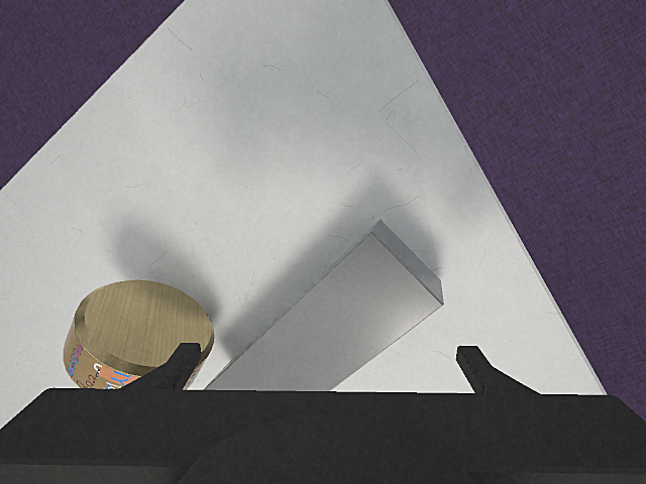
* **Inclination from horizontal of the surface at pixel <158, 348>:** 90°
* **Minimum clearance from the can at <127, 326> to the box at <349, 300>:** 0.8 centimeters
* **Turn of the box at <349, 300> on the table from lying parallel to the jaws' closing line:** 47°
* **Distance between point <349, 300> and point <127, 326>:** 13.6 centimeters
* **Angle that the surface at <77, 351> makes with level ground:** 19°
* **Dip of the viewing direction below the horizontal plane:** 69°
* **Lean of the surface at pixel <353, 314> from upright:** 90°
